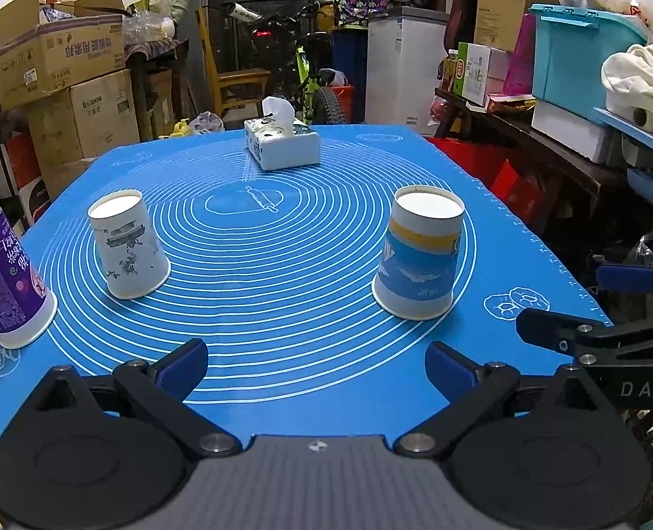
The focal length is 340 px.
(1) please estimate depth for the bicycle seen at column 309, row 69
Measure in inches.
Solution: ~44.8 inches
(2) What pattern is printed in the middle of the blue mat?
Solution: It has white concentric circles.
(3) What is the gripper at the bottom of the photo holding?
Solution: Nothing
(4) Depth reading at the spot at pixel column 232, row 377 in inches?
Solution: ~8.3 inches
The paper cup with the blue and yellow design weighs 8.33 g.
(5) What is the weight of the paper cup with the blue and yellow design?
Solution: 8.33 g
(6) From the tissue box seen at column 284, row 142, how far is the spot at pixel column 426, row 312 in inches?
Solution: ~12.8 inches
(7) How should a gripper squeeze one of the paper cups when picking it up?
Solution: Gently, to avoid crushing it
